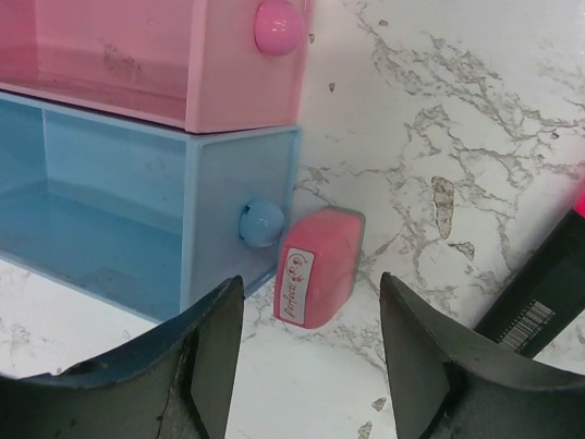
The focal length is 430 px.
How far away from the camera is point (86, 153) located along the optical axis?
255mm

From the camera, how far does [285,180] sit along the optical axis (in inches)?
7.85

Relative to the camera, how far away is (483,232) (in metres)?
0.175

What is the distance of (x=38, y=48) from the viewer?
25.5 centimetres

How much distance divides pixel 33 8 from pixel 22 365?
9.90 inches

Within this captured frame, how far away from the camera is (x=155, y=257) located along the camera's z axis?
21.4cm

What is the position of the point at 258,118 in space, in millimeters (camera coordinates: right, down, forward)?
(-13, -40, 171)

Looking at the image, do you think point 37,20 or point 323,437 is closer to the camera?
point 323,437

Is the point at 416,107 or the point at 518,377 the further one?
the point at 416,107

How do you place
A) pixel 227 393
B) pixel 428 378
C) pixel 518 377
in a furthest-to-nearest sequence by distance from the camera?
pixel 227 393 > pixel 428 378 > pixel 518 377

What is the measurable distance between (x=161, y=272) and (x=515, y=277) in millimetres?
154

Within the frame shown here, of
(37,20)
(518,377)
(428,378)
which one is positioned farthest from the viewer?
(37,20)

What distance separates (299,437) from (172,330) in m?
0.172

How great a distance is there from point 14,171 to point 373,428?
9.81 inches

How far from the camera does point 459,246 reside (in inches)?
7.08

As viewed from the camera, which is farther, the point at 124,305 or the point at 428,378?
the point at 124,305

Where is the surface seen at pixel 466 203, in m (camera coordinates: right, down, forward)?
(0.073, -0.007, 0.175)

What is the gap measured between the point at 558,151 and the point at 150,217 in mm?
202

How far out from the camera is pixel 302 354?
22.4 centimetres

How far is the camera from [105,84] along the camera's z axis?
0.235 m

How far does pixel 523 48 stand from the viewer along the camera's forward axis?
156 millimetres

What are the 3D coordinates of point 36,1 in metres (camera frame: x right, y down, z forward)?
(-0.144, -0.122, 0.250)

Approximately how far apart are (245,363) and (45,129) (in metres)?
0.185
